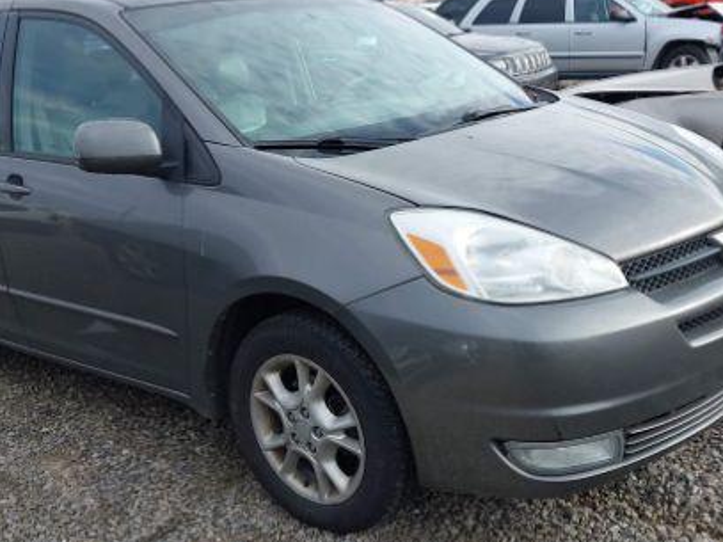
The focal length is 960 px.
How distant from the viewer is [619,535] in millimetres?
2844

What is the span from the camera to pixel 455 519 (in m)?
3.00

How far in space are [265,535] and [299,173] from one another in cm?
114

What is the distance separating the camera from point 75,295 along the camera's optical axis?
137 inches

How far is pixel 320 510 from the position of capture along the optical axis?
9.62ft

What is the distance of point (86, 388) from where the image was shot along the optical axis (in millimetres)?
4292

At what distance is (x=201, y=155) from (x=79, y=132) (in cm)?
40

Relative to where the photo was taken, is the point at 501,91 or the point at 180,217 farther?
the point at 501,91

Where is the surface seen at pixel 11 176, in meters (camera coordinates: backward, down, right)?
(-3.65, -0.36, -1.35)

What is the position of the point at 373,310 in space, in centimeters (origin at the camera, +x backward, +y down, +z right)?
(-259, 11, 3)

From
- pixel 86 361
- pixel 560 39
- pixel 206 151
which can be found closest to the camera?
pixel 206 151

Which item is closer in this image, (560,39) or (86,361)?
(86,361)

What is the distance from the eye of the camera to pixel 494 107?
3678mm

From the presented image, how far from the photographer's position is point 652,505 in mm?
2981

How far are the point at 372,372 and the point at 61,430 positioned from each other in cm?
179

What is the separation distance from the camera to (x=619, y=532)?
2.86 m

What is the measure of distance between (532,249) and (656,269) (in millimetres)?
373

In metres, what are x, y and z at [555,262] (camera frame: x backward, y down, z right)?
(-2.57, -0.02, 0.51)

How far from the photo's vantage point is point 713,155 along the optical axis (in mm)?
3561

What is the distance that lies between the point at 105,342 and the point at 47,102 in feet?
3.15

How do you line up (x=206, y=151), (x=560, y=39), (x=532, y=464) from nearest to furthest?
(x=532, y=464) < (x=206, y=151) < (x=560, y=39)

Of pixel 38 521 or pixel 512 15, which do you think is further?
pixel 512 15

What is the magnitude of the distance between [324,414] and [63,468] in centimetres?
128
